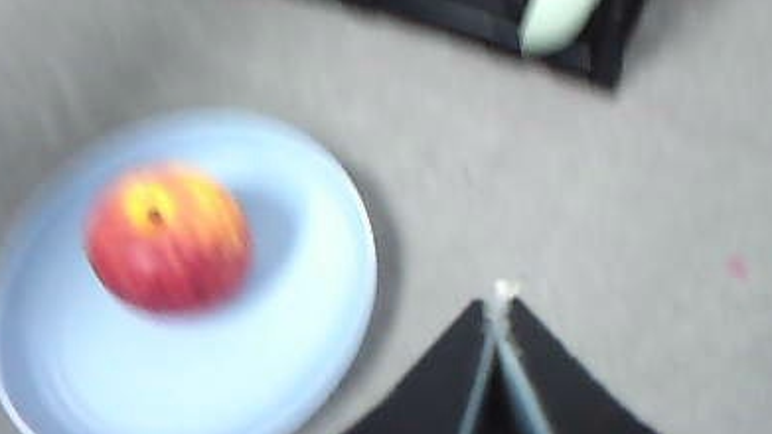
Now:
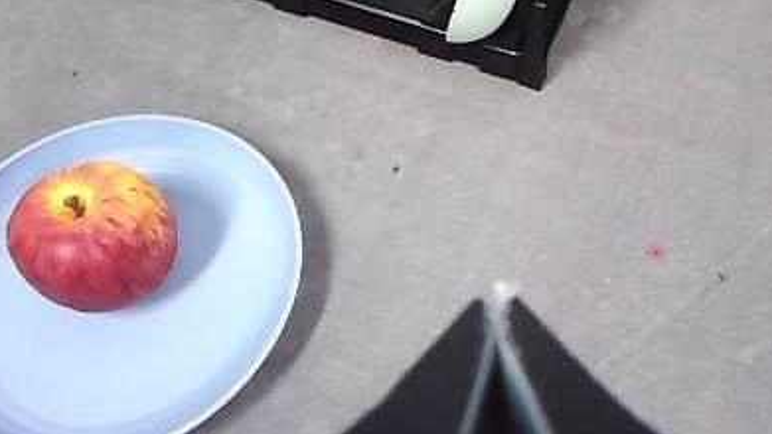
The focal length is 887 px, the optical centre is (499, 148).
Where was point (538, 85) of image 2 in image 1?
[612, 90]
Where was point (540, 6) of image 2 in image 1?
[615, 7]
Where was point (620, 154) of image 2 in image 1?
[700, 164]
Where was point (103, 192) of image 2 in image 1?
[181, 202]
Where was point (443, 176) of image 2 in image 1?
[516, 185]
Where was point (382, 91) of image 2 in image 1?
[454, 97]
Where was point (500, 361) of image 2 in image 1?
on the gripper
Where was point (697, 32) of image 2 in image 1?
out of view
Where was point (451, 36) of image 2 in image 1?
[526, 38]
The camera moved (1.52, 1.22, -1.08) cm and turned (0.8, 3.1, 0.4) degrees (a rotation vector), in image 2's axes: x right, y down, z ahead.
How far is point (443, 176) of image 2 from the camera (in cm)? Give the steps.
In image 1: (516, 185)
Lens distortion: small
Without the rotation = (516, 185) rotated by (-0.8, -3.1, -0.4) degrees = (468, 197)
Parallax in x = 468 - 443 = 25 px
Pixels from centre = 468 - 499 = -31 px
Depth = (focal length × move right - pixels from centre × move ahead) / parallax = (887 × 1.52 - (-31) × (-1.08)) / 25 = (1348.24 - 33.48) / 25 = 1314.76 / 25 = 52.6 cm
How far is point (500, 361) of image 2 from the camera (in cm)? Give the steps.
In image 1: it moves with the camera, so can't triangulate
Depth ≈ 10.9 cm
